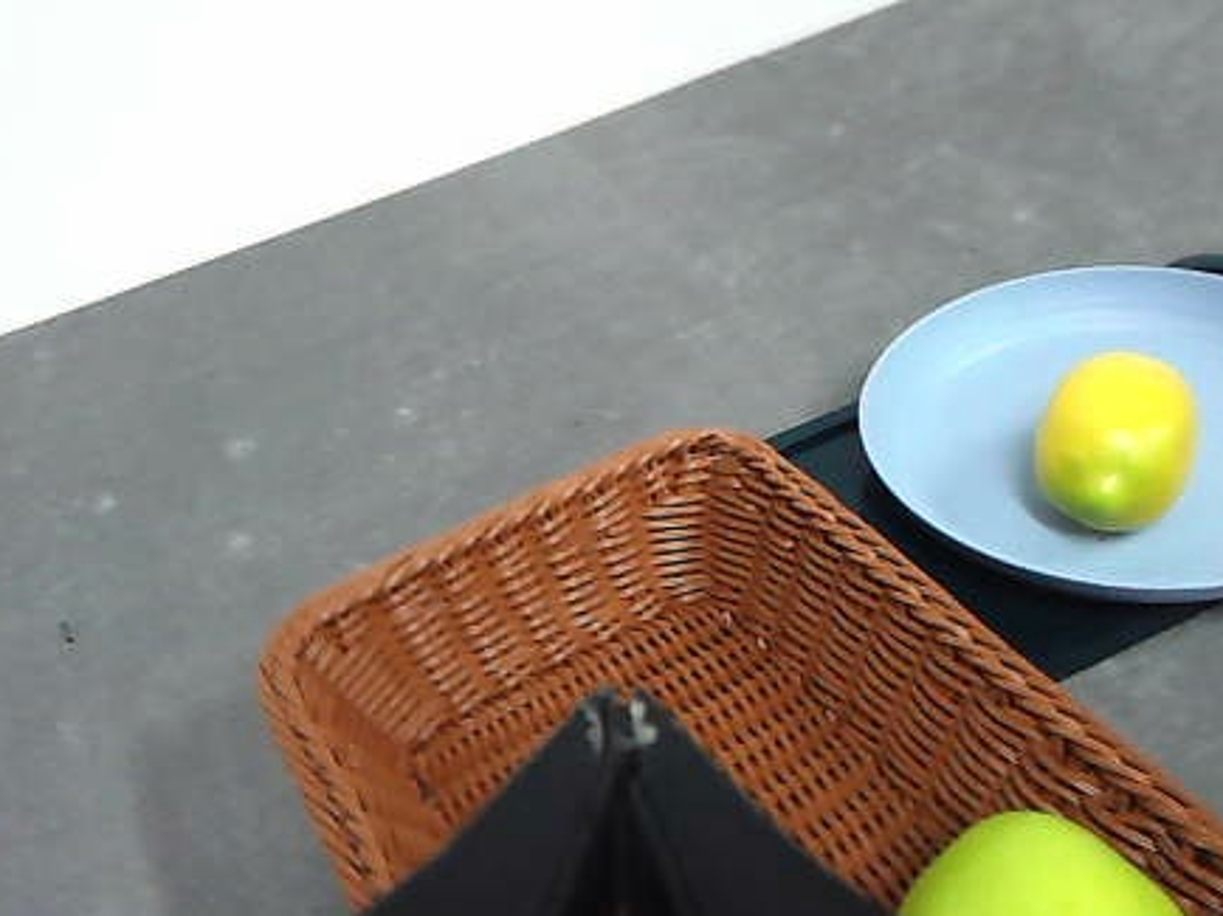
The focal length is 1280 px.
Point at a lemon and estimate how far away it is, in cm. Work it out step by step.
Pixel: (1120, 424)
Edges: (1115, 353), (1115, 531)
Size in the image = 531 - 353 = 178 px
True size ≈ 6.5 cm
Depth = focal length * true size / size in the image = 1280 * 6.5 / 178 = 46.7 cm
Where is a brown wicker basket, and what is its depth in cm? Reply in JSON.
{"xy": [688, 570], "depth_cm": 46.1}
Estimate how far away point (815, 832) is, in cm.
39.1
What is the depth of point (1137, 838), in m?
0.311
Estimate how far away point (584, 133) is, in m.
0.695
